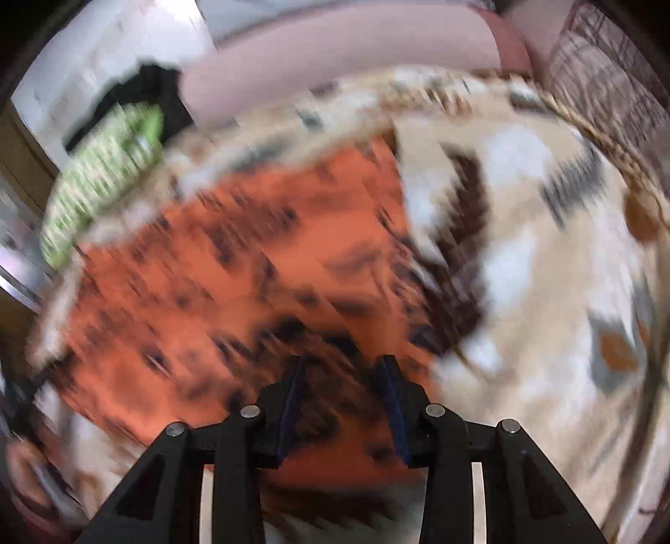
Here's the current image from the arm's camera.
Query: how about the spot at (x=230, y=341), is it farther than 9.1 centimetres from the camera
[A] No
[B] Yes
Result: B
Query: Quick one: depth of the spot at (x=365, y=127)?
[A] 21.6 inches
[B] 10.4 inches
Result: B
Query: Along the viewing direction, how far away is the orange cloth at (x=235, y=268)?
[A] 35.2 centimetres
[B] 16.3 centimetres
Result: B
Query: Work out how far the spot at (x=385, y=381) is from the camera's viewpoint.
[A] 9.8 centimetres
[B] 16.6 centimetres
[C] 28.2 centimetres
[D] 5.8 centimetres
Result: A
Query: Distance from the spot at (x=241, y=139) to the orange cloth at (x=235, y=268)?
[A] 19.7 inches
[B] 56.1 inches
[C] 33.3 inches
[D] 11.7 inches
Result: D
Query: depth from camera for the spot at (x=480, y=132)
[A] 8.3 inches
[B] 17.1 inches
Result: A
